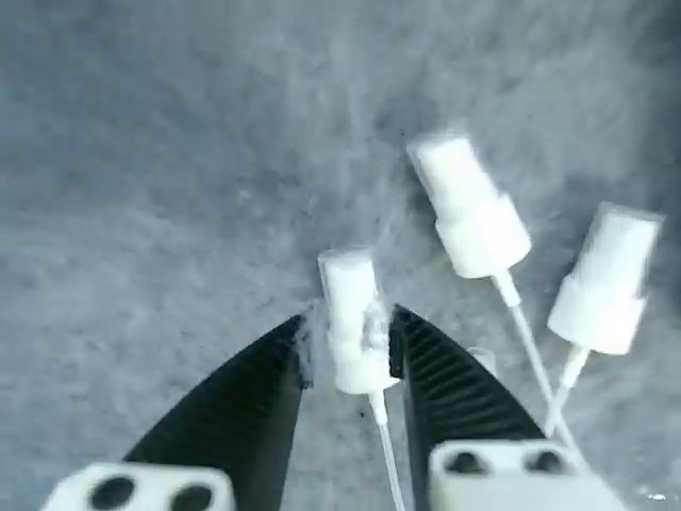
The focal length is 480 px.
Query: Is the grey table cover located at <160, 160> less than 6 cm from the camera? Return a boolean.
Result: false
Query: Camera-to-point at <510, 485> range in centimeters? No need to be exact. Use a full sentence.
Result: The point at <510, 485> is at a depth of 7 cm.
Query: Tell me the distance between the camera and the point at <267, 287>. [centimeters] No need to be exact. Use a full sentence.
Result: The point at <267, 287> is at a depth of 16 cm.
